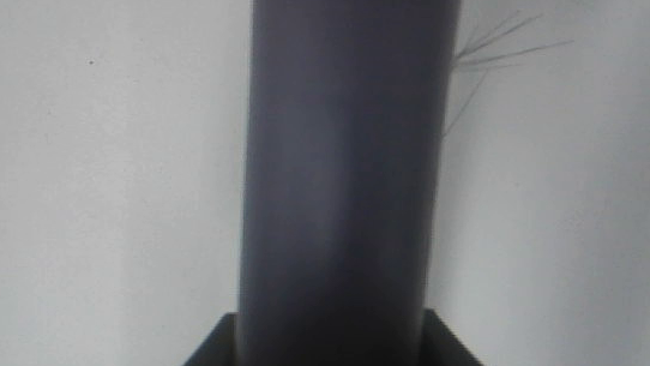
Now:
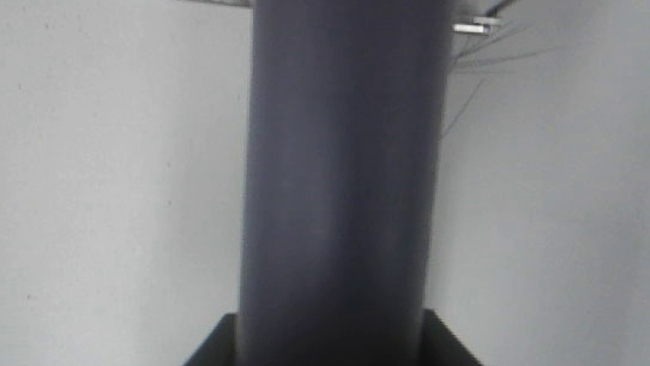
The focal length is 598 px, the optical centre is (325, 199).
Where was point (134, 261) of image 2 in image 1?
[184, 42]
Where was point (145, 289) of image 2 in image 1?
[194, 71]
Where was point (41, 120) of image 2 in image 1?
out of view
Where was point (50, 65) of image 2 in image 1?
out of view
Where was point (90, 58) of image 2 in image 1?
out of view
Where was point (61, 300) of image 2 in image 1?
[117, 79]
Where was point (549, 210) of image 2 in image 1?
[579, 2]
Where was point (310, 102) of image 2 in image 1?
moved
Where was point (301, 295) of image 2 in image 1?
moved
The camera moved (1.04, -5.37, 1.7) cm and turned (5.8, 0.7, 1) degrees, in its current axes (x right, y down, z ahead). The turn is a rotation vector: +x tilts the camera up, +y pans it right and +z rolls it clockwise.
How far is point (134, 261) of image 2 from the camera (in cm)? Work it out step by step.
In image 1: (184, 42)
Lens distortion: small
Without the rotation = (184, 42) rotated by (-5.8, -0.7, -1) degrees = (177, 107)
Parallax in y = 107 - 261 = -154 px
Pixels from centre = 107 - 199 = -92 px
Depth = (focal length * move down - pixels from centre * move ahead) / parallax = (598 * (-5.37) - (-92) * 1.7) / (-154) = (-3211.26 - (-156.4)) / (-154) = -3054.86 / (-154) = 19.8 cm
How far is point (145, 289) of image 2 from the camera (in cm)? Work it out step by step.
In image 1: (194, 71)
Lens distortion: small
Without the rotation = (194, 71) rotated by (-5.8, -0.7, -1) degrees = (187, 135)
Parallax in y = 135 - 289 = -154 px
Pixels from centre = 135 - 199 = -64 px
Depth = (focal length * move down - pixels from centre * move ahead) / parallax = (598 * (-5.37) - (-64) * 1.7) / (-154) = (-3211.26 - (-108.8)) / (-154) = -3102.46 / (-154) = 20.1 cm
